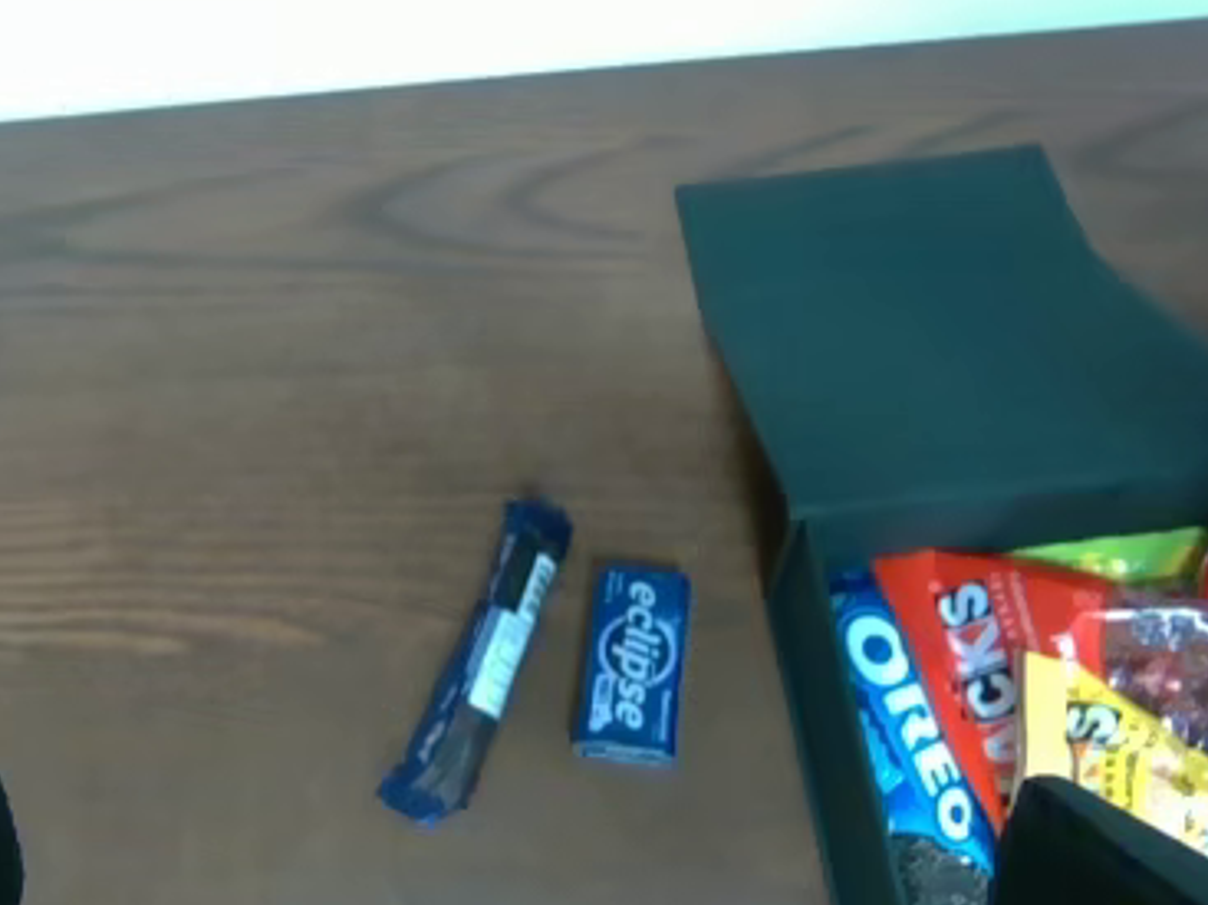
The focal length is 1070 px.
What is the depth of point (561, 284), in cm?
55.9
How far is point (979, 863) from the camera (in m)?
0.36
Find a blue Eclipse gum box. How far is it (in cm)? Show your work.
Pixel: (643, 597)
Opposite edges: (623, 762), (640, 568)
Size in pixels = √((640 − 623)² + (762 − 568)²) = 195 px
Actual size ≈ 7.9 cm
Depth = focal length × actual size / size in pixels = 1070 × 7.9 / 195 = 43.3 cm
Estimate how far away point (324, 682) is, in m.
0.46
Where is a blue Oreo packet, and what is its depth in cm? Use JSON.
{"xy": [929, 801], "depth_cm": 37.2}
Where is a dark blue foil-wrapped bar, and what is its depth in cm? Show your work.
Pixel: (426, 788)
Opposite edges: (414, 816), (552, 507)
Size in pixels = √((552 − 414)² + (816 − 507)²) = 338 px
Actual size ≈ 14.2 cm
Depth = focal length × actual size / size in pixels = 1070 × 14.2 / 338 = 45.0 cm
